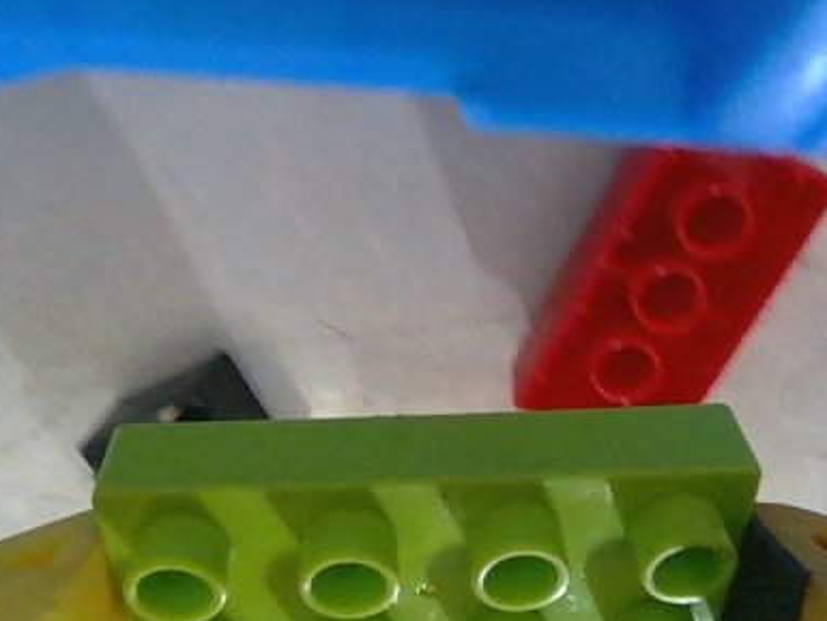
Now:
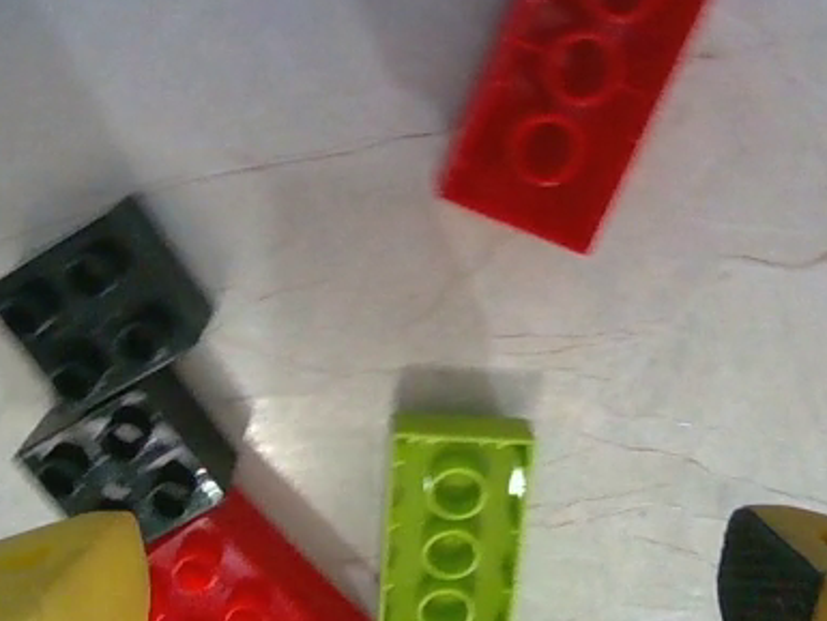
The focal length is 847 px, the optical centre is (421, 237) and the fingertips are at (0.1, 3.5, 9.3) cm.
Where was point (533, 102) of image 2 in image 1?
[616, 323]
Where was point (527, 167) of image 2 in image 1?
[607, 383]
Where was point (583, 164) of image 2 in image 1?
[662, 385]
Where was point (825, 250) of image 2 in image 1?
out of view
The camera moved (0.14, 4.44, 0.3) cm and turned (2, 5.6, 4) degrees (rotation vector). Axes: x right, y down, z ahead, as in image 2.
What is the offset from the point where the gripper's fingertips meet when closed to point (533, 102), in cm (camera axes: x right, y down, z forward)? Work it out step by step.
In image 1: (616, 323)
Lens distortion: small
Corrected for the turn = (616, 323) rotated by (-2, -5.6, -4) degrees = (538, 340)
Parallax in y = 340 - 102 = 238 px
Pixels from centre = 340 - 237 = 103 px
Depth = (focal length * move down - pixels from centre * move ahead) / parallax = (847 * 4.44 - 103 * 0.3) / 238 = (3760.68 - 30.9) / 238 = 3729.78 / 238 = 15.7 cm
Right of the camera = (x - centre x) * depth / focal length = (533 - 421) * 15.7 / 847 = 2.1 cm
Down from the camera = (y - centre y) * depth / focal length = (102 - 237) * 15.7 / 847 = -2.5 cm
From the fingertips = (right, down, depth) - fingertips = (2.1, -2.5, 15.7) - (0.1, 3.5, 9.3) = (2.0, -6.0, 6.4) cm
Would closing now pinch that exact spot? no
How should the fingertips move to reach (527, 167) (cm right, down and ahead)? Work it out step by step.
In image 1: (607, 383)
Lens distortion: small
Corrected for the turn = (607, 383) rotated by (-2, -5.6, -4) degrees = (533, 401)
Parallax in y = 401 - 167 = 234 px
Pixels from centre = 401 - 237 = 164 px
Depth = (focal length * move down - pixels from centre * move ahead) / parallax = (847 * 4.44 - 164 * 0.3) / 234 = (3760.68 - 49.2) / 234 = 3711.48 / 234 = 15.9 cm
Right of the camera = (x - centre x) * depth / focal length = (527 - 421) * 15.9 / 847 = 2.0 cm
Down from the camera = (y - centre y) * depth / focal length = (167 - 237) * 15.9 / 847 = -1.3 cm
From the fingertips = (right, down, depth) - fingertips = (2.0, -1.3, 15.9) - (0.1, 3.5, 9.3) = (1.9, -4.8, 6.6) cm
Would closing now pinch that exact spot? no
